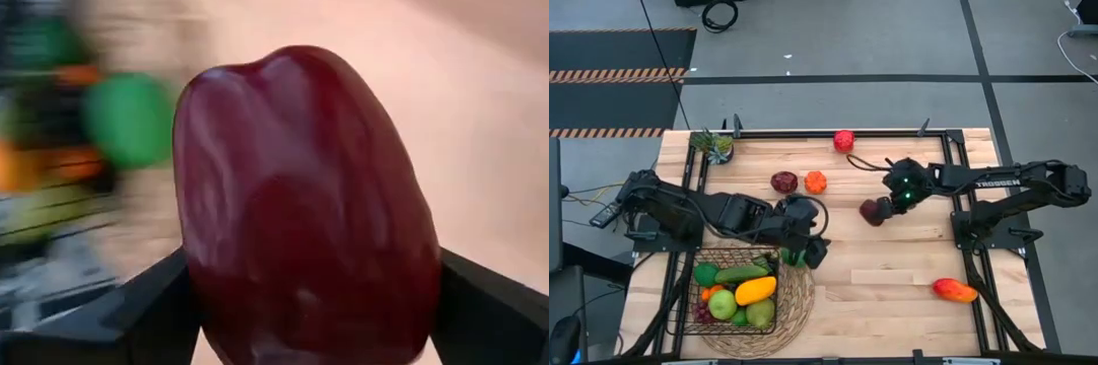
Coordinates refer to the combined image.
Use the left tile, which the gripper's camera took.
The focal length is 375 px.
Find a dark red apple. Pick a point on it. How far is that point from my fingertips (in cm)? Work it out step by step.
Where the fingertips would meet: pixel (314, 254), depth ≈ 10.9 cm
Dark red apple: pixel (305, 215), depth ≈ 7.0 cm
Ahead = object depth − fingertip depth = 7.0 − 10.9 = -3.9 cm
Right of the fingertips ≈ -0.5 cm
Down from the fingertips ≈ -1.4 cm
Total distance = √(ahead² + right² + down²) = √((-3.9)² + (-0.5)² + (-1.4)²) = 4.2 cm
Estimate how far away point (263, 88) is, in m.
0.074
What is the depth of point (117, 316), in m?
0.063
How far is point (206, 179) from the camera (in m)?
0.075
